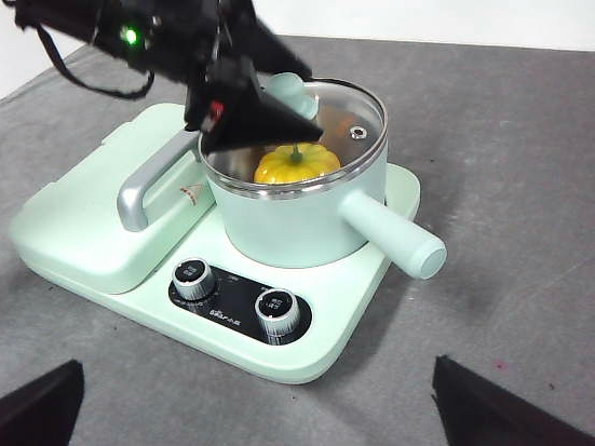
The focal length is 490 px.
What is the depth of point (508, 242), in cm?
46.6
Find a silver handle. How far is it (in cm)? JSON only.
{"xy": [131, 197], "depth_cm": 42.6}
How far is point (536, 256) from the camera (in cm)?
44.9
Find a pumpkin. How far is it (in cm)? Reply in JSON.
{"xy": [303, 161], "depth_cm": 41.8}
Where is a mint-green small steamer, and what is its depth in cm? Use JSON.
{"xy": [109, 231], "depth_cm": 44.8}
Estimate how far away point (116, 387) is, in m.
0.438
